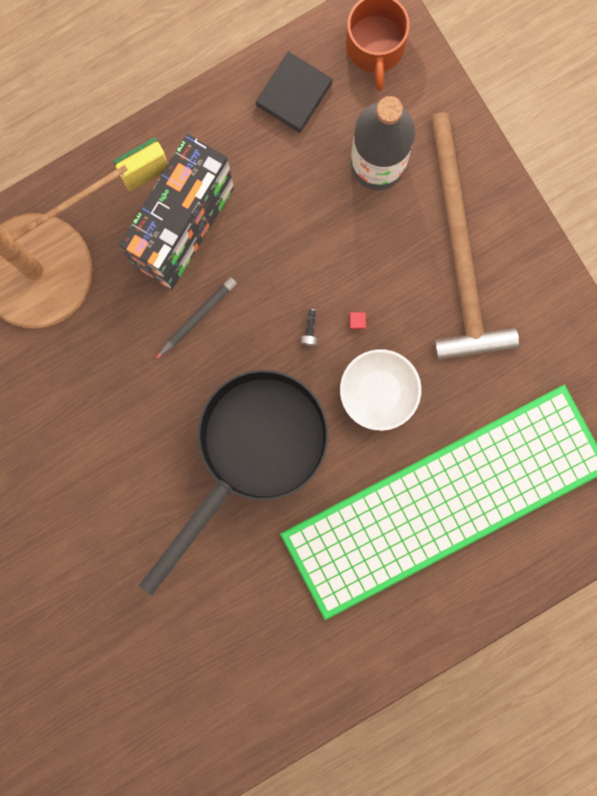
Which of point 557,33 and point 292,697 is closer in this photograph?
point 292,697

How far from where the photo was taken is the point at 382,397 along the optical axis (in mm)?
2157

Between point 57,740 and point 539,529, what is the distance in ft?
2.325

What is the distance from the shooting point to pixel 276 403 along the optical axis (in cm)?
215.7

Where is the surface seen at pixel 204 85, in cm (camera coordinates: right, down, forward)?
(-12.9, -43.0, 219.0)

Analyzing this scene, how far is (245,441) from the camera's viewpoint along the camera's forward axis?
2.154m

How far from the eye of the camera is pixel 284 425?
215.5cm

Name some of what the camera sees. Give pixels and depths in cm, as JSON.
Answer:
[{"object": "box", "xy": [294, 92], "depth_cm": 216.2}, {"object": "cube", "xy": [357, 320], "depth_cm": 214.8}]

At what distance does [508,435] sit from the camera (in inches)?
84.36

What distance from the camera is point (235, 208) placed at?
217.9 cm

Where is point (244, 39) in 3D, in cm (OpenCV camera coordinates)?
(-10.7, -70.8, 313.3)

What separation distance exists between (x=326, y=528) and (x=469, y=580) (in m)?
0.206

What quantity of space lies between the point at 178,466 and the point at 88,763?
416 mm

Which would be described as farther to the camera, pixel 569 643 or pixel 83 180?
pixel 569 643

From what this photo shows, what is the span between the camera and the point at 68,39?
3135 mm

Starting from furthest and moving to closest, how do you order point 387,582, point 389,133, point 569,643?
1. point 569,643
2. point 387,582
3. point 389,133

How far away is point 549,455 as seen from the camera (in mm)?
2141

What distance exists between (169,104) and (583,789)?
1601 millimetres
